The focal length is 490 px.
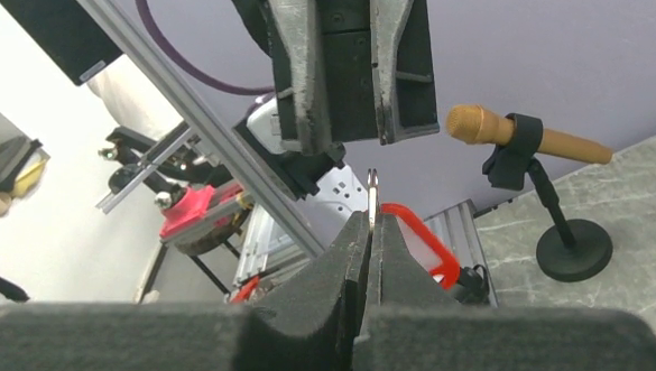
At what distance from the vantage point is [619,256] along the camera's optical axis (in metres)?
0.65

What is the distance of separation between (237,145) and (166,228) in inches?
31.37

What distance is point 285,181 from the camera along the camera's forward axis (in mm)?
598

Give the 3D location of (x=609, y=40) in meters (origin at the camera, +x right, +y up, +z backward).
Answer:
(0.446, 0.230, -0.710)

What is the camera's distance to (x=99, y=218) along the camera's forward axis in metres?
3.14

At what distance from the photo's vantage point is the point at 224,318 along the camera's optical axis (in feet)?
0.11

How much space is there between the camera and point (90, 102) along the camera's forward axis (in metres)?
3.45

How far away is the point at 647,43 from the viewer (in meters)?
0.71

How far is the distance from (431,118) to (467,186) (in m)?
0.72

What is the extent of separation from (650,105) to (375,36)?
2.612ft

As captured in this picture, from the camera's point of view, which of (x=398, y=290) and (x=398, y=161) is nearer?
(x=398, y=290)

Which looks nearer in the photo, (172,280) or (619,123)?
(619,123)

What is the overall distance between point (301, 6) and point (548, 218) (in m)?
0.70

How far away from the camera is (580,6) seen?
68.4 cm

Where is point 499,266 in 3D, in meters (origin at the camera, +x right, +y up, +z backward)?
(0.276, -0.130, -0.760)

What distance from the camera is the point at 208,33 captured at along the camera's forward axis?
74.4 centimetres
